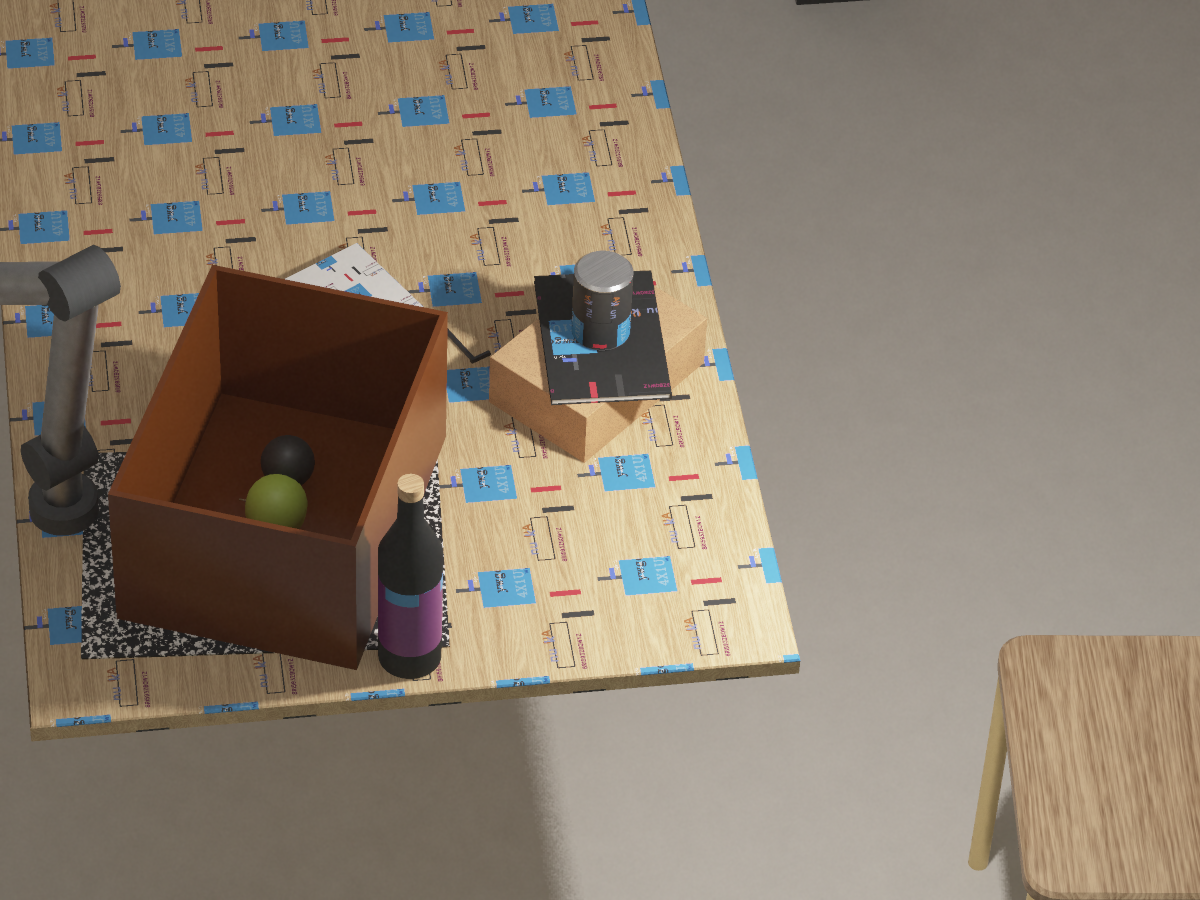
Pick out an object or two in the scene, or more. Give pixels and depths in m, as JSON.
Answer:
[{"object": "can", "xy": [602, 300], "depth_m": 5.175}, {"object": "hex key", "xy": [465, 349], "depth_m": 5.358}]

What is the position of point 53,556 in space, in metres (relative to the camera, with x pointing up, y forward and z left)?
(-0.130, 5.097, 0.666)

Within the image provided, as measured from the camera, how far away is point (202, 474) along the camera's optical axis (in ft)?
17.04

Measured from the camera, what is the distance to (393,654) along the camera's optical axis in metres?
4.96

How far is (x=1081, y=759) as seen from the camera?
213.37 inches

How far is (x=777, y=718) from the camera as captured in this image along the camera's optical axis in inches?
238.10

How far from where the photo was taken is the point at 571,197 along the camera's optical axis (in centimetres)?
557.0

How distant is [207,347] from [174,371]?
14.5cm

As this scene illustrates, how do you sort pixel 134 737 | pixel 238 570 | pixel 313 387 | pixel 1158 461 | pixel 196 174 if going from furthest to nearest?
pixel 1158 461 → pixel 134 737 → pixel 196 174 → pixel 313 387 → pixel 238 570

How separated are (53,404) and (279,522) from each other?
1.047 ft

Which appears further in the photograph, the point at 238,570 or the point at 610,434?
the point at 610,434

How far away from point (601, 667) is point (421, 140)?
3.136ft

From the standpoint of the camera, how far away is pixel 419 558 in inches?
190.53

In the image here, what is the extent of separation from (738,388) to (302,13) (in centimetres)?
106.8

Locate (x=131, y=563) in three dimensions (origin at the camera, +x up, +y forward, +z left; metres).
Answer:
(-0.134, 4.948, 0.554)

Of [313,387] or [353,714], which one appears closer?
[313,387]

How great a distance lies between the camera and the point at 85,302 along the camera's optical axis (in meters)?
4.75

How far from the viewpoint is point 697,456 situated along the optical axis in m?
5.25
